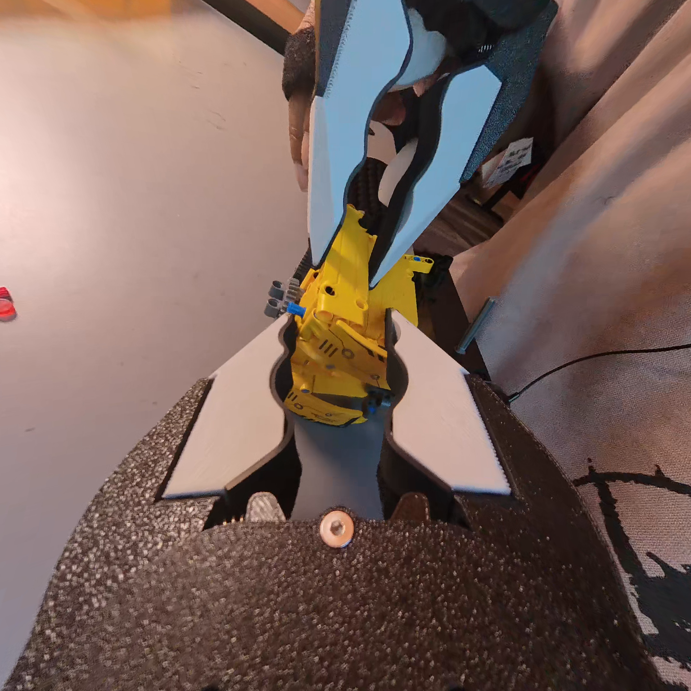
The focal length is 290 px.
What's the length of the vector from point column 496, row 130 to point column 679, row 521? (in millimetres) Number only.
192

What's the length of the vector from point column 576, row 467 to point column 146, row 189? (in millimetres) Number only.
339

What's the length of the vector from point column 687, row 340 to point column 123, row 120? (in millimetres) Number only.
411

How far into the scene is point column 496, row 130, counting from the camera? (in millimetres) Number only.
132

